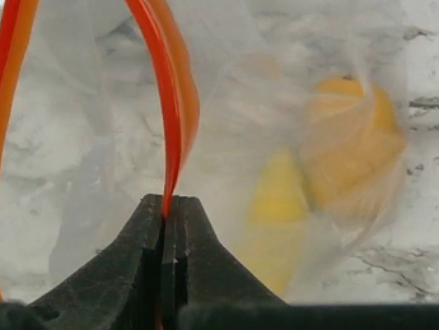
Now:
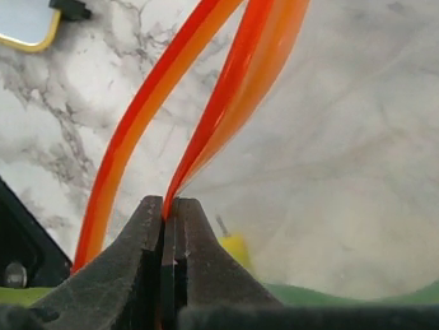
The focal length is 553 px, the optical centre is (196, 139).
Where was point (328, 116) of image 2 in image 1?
[105, 137]
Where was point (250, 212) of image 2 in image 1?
[59, 237]
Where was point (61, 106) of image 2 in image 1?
out of view
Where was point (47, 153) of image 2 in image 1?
out of view
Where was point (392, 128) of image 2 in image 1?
[156, 134]
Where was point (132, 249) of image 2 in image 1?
on the gripper
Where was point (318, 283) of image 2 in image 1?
hidden
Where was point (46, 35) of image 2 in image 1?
out of view
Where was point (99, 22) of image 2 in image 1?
out of view
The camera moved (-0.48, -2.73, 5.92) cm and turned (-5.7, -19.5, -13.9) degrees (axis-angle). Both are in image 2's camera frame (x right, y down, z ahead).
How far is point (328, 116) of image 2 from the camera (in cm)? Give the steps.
Same point in image 1: (105, 137)
Lens distortion: small
With the camera's turn undone = (105, 137) rotated by (5.7, 19.5, 13.9) degrees = (303, 83)
Disparity in y = 83 - 116 = -33 px
Pixels from centre = 83 - 139 = -56 px
Depth = (focal length · move down - pixels from centre · move ahead) / disparity = (553 · (-2.73) - (-56) · 5.92) / (-33) = (-1509.69 - (-331.52)) / (-33) = -1178.17 / (-33) = 35.7 cm
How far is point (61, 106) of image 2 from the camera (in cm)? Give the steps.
Same point in image 1: out of view, so can't triangulate
Depth by eye ≈ 51.0 cm
